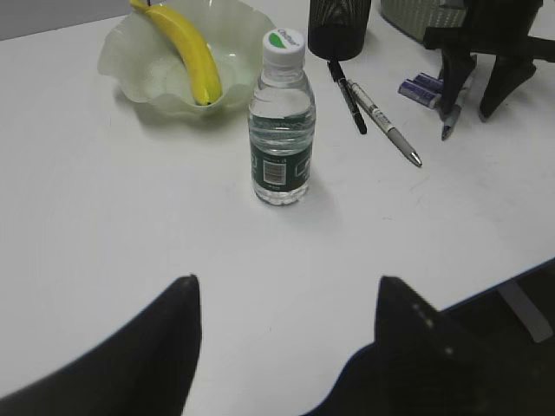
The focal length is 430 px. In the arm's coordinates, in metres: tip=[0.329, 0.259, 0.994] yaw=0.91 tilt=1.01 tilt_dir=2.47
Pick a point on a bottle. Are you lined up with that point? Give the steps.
Bottle: at (282, 126)
Where the gripper would land, going straight down: below the picture
Error right in the picture: about 0.002 m
Error up in the picture: about 0.207 m
Picture right, in the arm's axes = (cos(yaw), sin(yaw)) = (cos(0.91), sin(0.91)) = (0.614, 0.790)
Picture up, in the arm's axes = (-sin(yaw), cos(yaw)) = (-0.790, 0.614)
Move = error right * picture right + error up * picture up = 0.002 * (0.614, 0.790) + 0.207 * (-0.790, 0.614) = (-0.162, 0.129) m
New position = tip + move = (0.329, 0.259) + (-0.162, 0.129) = (0.167, 0.388) m
Distance to move = sqrt((-0.162)^2 + 0.129^2) = 0.207 m
Lined up (within 0.02 m)? 0.207 >= 0.02, so no
